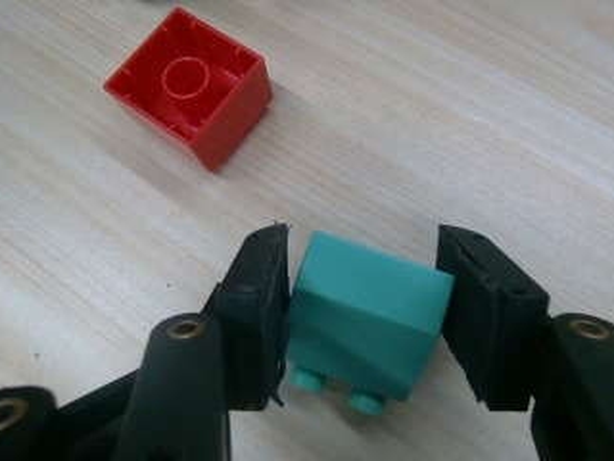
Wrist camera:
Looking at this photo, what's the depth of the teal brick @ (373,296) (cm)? 8.1 centimetres
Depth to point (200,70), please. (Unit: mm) 117 millimetres
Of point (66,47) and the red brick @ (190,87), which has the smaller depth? the red brick @ (190,87)
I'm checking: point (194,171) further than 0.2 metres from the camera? no
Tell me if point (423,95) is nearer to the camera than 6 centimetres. no
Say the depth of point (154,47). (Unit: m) 0.118 metres
